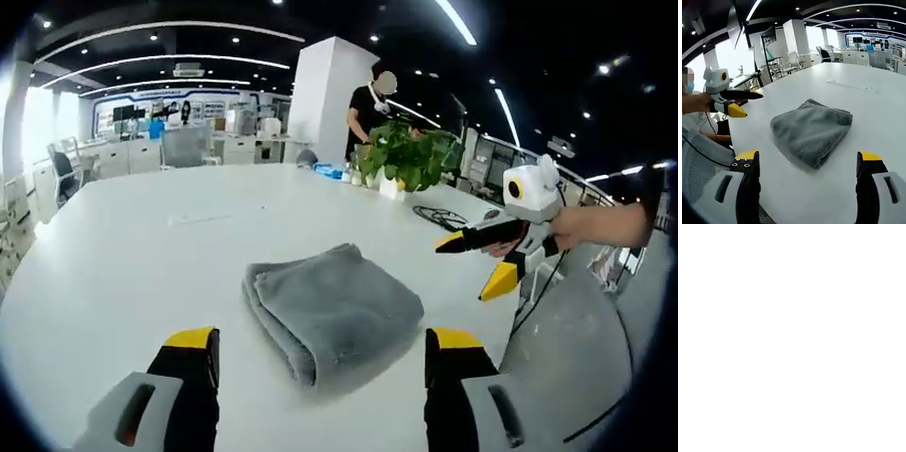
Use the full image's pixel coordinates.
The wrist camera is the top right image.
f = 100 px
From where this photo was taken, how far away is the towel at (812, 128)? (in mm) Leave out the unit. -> 240
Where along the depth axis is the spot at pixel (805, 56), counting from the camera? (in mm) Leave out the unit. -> 3756
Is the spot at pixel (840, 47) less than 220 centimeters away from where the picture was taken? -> no
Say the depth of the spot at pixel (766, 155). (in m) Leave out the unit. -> 0.242
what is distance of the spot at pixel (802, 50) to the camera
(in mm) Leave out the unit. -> 3985
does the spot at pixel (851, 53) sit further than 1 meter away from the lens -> yes
